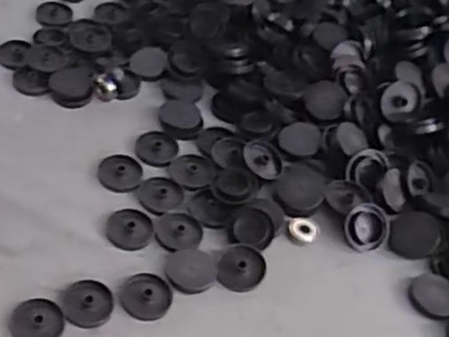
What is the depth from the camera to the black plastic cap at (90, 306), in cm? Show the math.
Edge pixels: (61, 304), (113, 304)
Real span parallel to the image plane ~ 3.3 cm
Span in the image = 113 - 61 = 52 px
Focal length ~ 690 px
Distance from the camera = focal length * real span / span in the image = 690 * 3.3 / 52 = 43.8 cm
